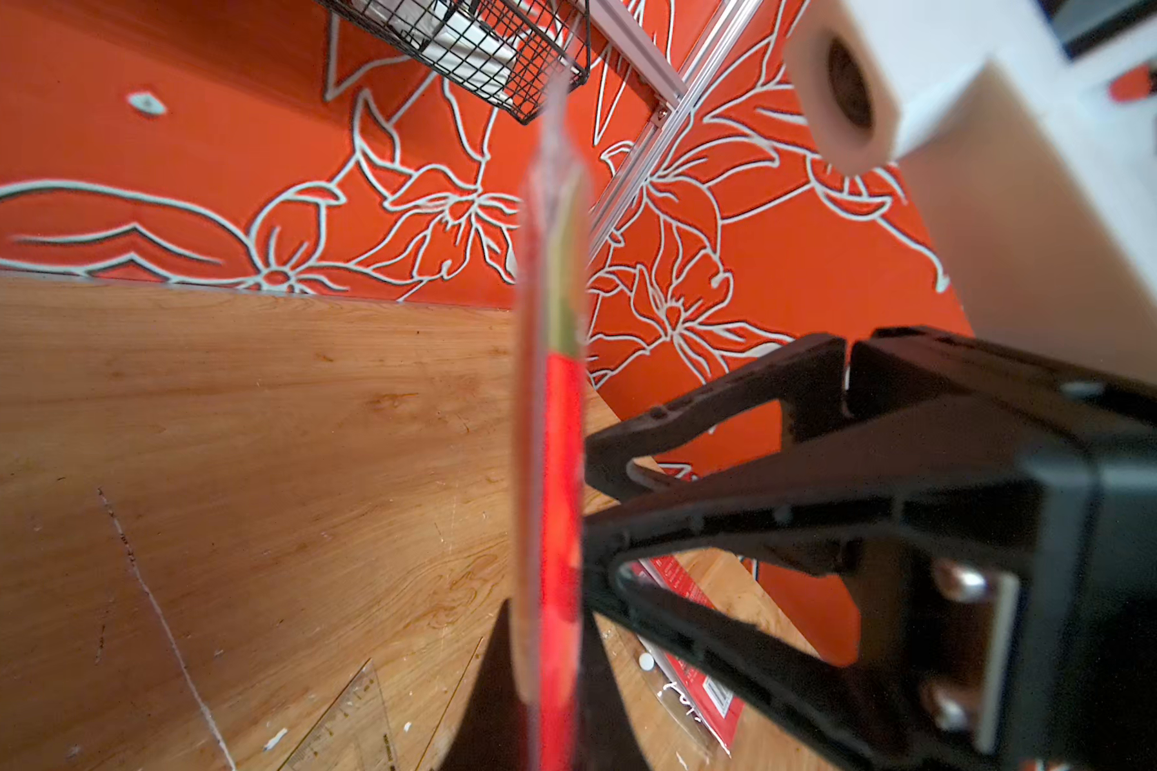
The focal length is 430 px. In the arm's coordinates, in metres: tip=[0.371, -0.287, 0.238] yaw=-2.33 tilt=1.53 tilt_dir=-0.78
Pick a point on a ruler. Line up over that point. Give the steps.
Ruler: pixel (346, 745)
Going straight down, the gripper lands at: (545, 619)
Offset right in the image ~ 0.004 m
Offset up in the image ~ 0.053 m, after correcting for the viewing angle (in raw pixels, the point is below the landing spot)
Image right, in the arm's axes = (cos(yaw), sin(yaw)) = (cos(-2.33), sin(-2.33)) = (-0.688, -0.725)
Image up, in the arm's axes = (-sin(yaw), cos(yaw)) = (0.725, -0.688)
Move = offset right * image right + offset up * image up = 0.004 * (-0.688, -0.725) + 0.053 * (0.725, -0.688) = (0.036, -0.039) m
Target = tip + move = (0.371, -0.287) + (0.036, -0.039) = (0.407, -0.326) m
Length of the move = sqrt(0.036**2 + (-0.039)**2) = 0.053 m
Lined up already (within 0.02 m)? 0.053 >= 0.02, so no
